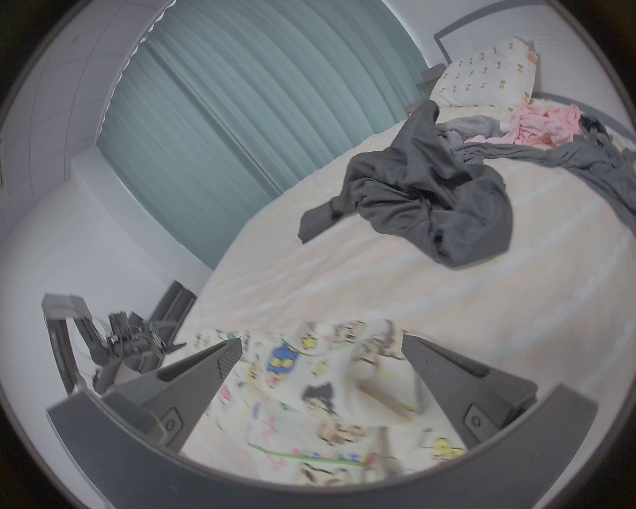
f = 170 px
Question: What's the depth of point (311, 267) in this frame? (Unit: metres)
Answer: 0.353

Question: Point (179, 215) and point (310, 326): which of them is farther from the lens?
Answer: point (179, 215)

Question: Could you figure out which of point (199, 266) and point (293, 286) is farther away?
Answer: point (199, 266)

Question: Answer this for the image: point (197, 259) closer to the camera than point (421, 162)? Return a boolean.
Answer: False

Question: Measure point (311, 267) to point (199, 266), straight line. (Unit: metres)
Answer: 2.454

